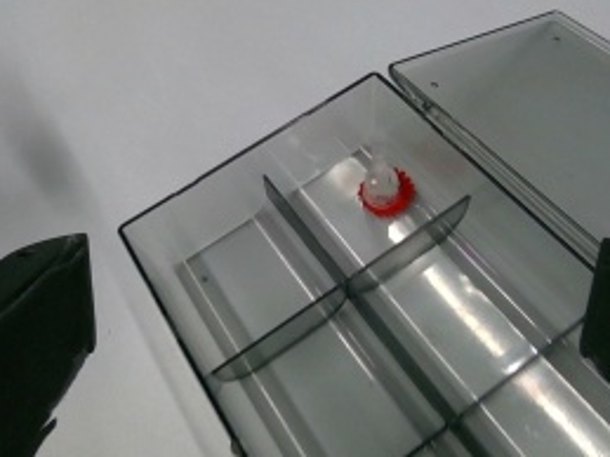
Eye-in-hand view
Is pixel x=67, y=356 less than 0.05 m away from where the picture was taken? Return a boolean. False
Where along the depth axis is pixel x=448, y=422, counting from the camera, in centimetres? 18.2 cm
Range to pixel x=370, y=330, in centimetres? 20.4 cm
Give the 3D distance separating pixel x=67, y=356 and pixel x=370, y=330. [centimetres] 14.3 cm
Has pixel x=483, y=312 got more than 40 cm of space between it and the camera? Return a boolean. False
